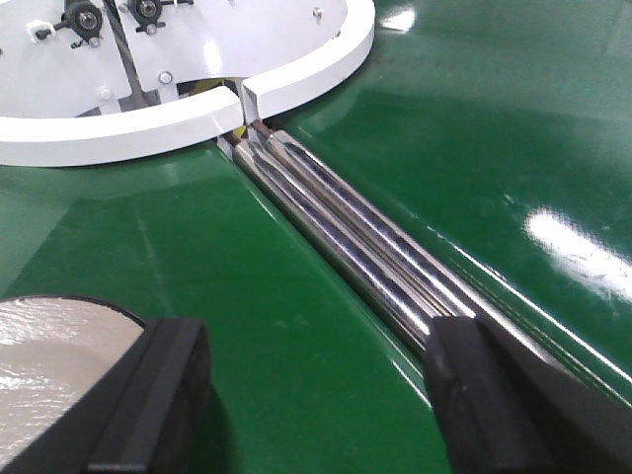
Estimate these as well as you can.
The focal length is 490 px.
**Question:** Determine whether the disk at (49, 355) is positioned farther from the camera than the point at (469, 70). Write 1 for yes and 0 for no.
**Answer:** 0

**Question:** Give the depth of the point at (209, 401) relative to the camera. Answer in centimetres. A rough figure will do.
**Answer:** 32 centimetres

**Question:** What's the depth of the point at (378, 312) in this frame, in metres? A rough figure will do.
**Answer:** 0.38 metres

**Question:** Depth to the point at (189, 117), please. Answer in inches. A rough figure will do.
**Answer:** 20 inches

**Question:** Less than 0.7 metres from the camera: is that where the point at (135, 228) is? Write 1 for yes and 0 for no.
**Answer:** 1

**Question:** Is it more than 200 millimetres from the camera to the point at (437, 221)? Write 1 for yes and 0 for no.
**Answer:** 1

